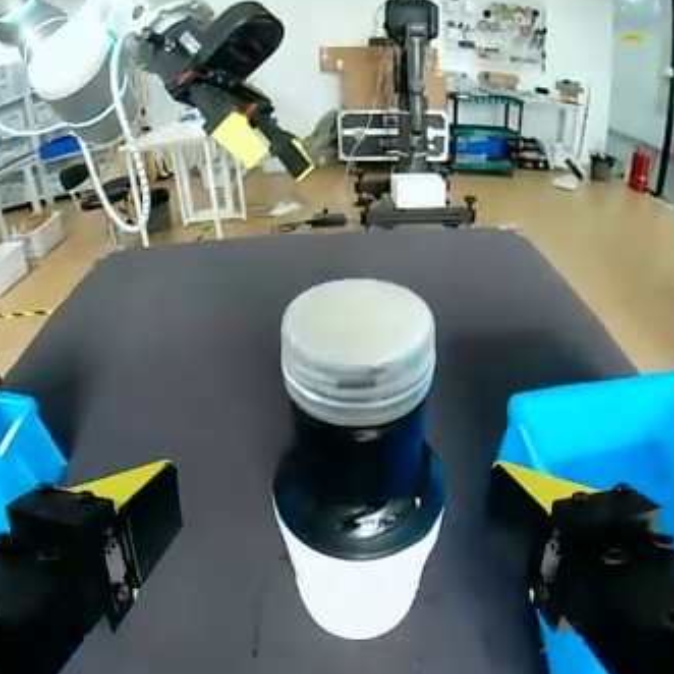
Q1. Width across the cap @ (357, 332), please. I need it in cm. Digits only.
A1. 3.8

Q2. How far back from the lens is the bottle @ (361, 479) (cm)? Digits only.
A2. 11.7

